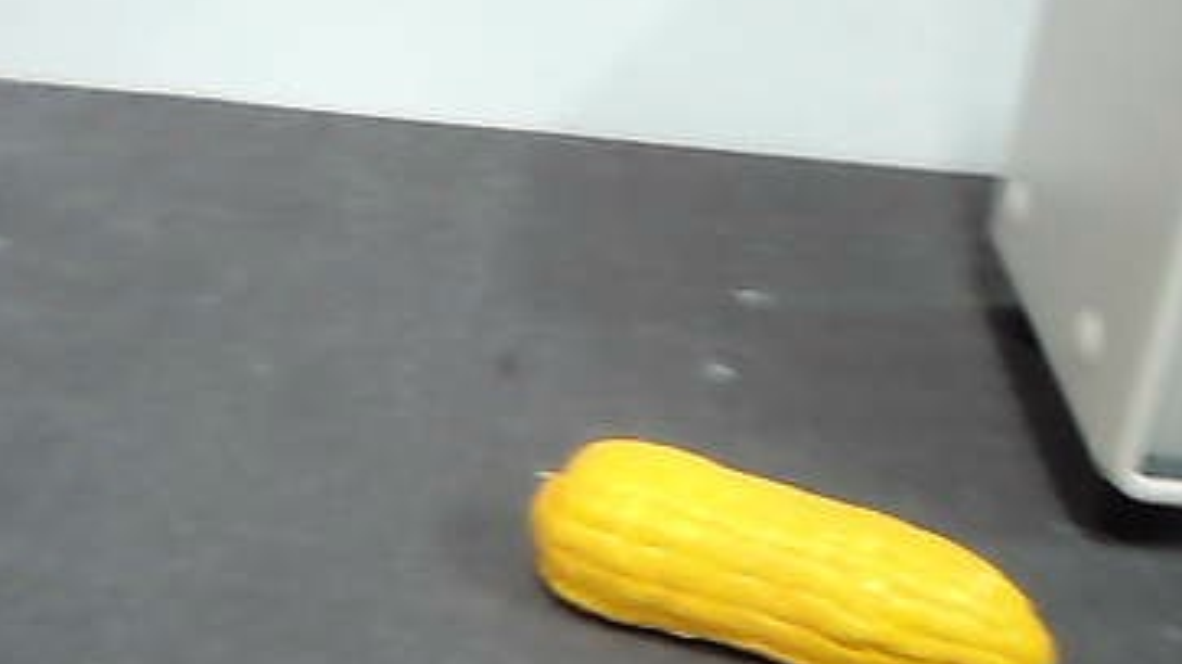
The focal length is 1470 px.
Do you know how wide the yellow corn cob is? (Unit: centimetres) No need to be exact.
Answer: 4
How long does the yellow corn cob measure from end to end? (Unit: centimetres) No need to be exact.
Answer: 14
From the camera, how far is the yellow corn cob? (Unit: centimetres) No need to be exact.
Answer: 37
